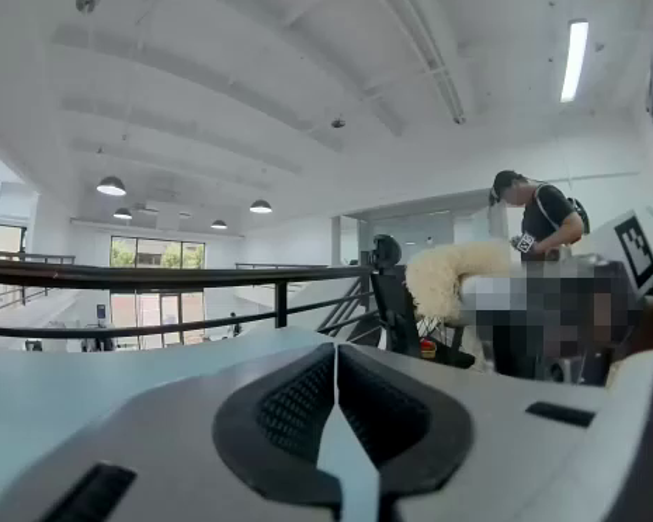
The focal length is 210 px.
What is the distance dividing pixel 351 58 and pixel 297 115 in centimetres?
171.9

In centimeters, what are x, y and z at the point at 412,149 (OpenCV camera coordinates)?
(174.3, -225.0, 376.5)

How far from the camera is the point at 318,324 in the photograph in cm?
370.3

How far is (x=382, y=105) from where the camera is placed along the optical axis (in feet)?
10.010

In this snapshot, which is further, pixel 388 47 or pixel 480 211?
pixel 480 211

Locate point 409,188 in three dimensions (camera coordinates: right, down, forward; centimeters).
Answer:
(170.4, -147.1, 401.4)

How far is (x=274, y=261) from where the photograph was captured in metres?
6.455

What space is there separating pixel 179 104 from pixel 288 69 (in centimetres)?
205.1

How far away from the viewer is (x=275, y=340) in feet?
2.752

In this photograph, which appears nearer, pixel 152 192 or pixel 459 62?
pixel 459 62

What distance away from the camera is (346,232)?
5.684m

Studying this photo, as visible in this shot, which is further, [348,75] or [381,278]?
[348,75]

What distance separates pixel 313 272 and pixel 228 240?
254.77 inches

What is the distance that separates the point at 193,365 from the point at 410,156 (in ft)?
15.090

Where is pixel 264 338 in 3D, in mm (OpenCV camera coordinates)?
(-252, 322, 840)

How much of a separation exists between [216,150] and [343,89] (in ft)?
10.422

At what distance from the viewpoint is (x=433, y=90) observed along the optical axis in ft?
8.050

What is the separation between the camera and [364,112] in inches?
131.32

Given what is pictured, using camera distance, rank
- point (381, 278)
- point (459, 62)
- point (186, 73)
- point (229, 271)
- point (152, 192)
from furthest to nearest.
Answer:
point (152, 192), point (186, 73), point (459, 62), point (381, 278), point (229, 271)

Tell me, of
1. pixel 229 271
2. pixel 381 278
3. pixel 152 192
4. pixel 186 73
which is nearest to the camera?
pixel 229 271

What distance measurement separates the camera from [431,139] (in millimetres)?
3469

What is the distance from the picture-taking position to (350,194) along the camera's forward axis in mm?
4840

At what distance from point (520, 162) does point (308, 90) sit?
376.4 cm
